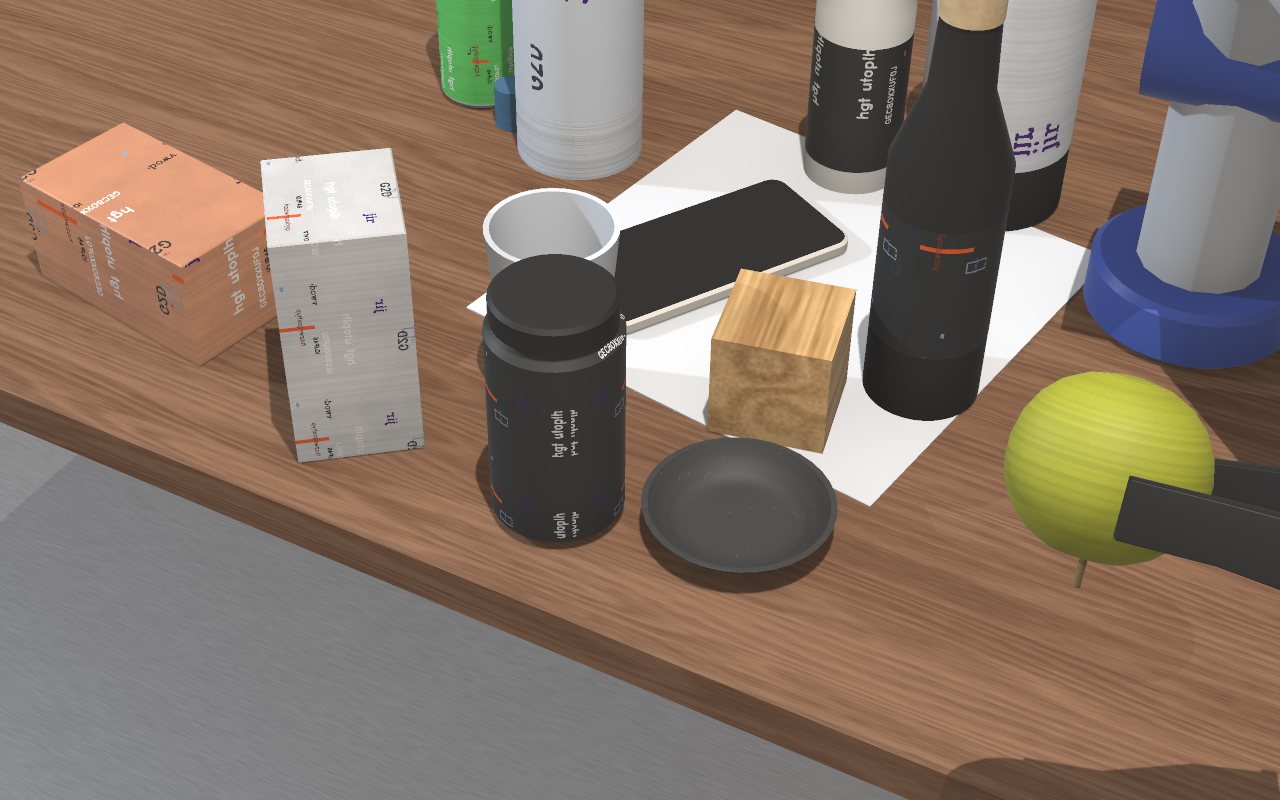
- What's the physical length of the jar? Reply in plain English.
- Best guess, 0.135 m.
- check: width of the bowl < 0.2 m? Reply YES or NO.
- YES
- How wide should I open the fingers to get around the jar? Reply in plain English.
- About 0.062 m, judging by the image.
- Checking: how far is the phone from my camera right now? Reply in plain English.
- 1.046 m from the camera.
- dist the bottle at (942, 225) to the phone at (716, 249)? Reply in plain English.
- 0.200 m or so.
